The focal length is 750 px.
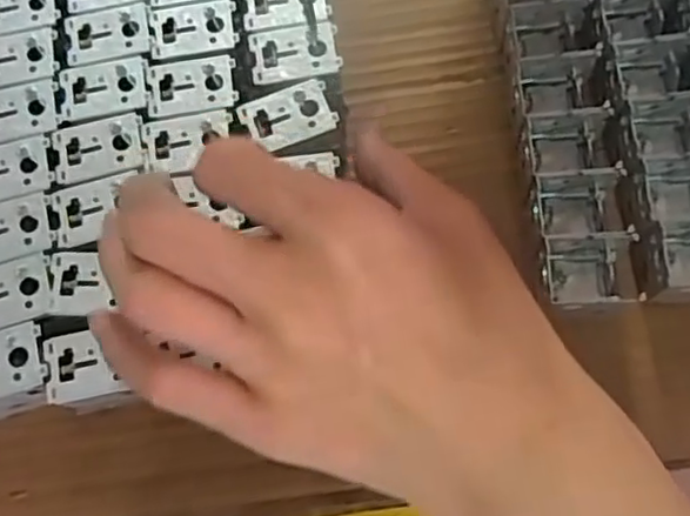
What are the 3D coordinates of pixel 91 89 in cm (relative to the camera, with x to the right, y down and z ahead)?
(-9.4, -6.2, 27.7)

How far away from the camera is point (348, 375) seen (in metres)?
0.195

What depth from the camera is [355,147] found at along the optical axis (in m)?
0.265

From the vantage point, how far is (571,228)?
0.871ft

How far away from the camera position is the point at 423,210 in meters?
0.227

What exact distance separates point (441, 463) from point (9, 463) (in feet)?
0.536

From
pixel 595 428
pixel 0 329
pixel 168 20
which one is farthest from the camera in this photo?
pixel 168 20

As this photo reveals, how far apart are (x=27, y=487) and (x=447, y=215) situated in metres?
0.175

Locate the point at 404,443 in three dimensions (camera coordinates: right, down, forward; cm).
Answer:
(1.6, 4.9, 19.9)

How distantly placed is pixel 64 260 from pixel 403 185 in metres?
0.119

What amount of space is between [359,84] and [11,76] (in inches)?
5.24

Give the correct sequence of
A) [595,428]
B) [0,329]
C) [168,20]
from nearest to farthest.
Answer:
[595,428], [0,329], [168,20]

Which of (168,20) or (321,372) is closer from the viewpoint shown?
(321,372)

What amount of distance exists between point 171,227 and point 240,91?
0.089 metres

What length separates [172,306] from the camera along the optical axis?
20.3cm

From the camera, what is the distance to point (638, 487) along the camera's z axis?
196mm

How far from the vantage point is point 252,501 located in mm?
260

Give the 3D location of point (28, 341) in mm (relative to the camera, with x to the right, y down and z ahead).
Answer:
(-105, 28, 252)

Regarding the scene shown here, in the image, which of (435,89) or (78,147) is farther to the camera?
(435,89)

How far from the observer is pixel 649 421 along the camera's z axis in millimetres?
258

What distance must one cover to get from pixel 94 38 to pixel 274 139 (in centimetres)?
8.3

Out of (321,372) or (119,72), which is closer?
(321,372)

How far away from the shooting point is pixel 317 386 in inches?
7.85
